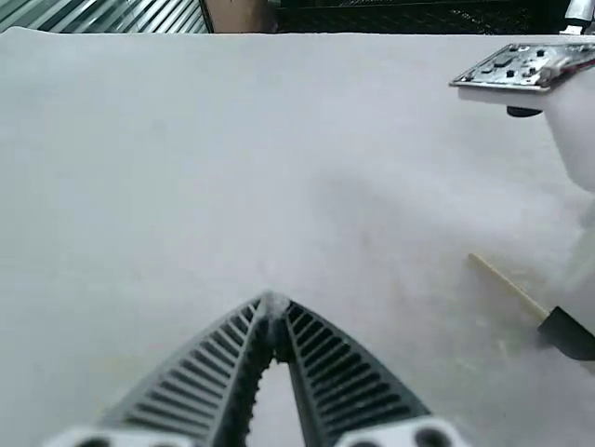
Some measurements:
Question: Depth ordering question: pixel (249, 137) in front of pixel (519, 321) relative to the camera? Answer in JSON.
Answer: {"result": false}

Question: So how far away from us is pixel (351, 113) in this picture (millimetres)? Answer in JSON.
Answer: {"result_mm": 289}

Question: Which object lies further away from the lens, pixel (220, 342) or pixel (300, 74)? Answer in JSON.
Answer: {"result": "pixel (300, 74)"}

